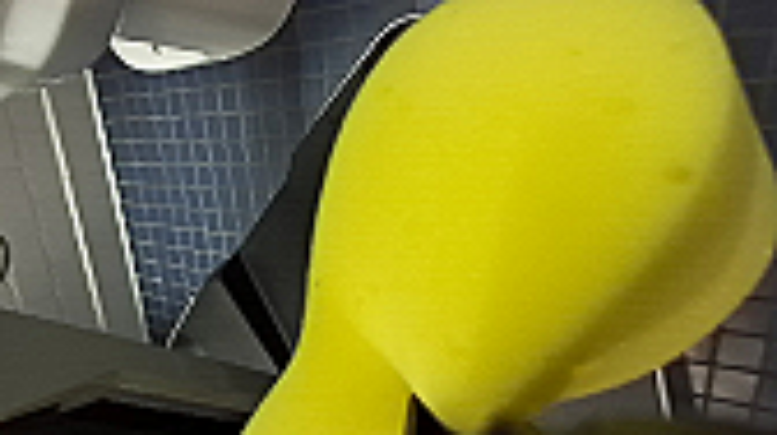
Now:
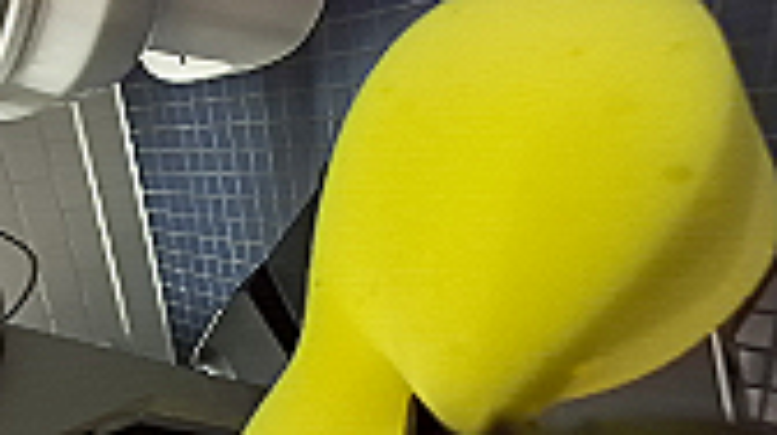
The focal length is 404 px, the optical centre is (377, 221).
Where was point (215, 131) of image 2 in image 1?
[187, 122]
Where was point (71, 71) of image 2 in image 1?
[38, 58]
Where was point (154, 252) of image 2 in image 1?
[128, 242]
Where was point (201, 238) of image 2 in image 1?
[176, 229]
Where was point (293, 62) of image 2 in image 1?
[266, 53]
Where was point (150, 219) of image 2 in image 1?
[123, 210]
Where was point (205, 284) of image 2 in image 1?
[181, 275]
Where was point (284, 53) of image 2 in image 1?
[257, 43]
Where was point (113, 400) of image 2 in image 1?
[81, 375]
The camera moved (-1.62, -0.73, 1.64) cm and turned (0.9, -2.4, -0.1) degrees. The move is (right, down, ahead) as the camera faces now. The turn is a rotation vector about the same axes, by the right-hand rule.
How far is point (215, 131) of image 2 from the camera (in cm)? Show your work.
In image 1: (187, 122)
Lens distortion: small
With the camera's turn undone = (187, 122) rotated by (-0.9, 2.4, 0.1) degrees = (208, 130)
Disparity in x = 208 − 215 = -7 px, too small to triangulate
Depth by eye ≈ 89.9 cm
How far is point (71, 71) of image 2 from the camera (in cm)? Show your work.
In image 1: (38, 58)
Lens distortion: small
With the camera's turn undone = (38, 58) rotated by (-0.9, 2.4, 0.1) degrees = (68, 70)
Disparity in x = 68 − 71 = -3 px, too small to triangulate
Depth by eye ≈ 42.0 cm
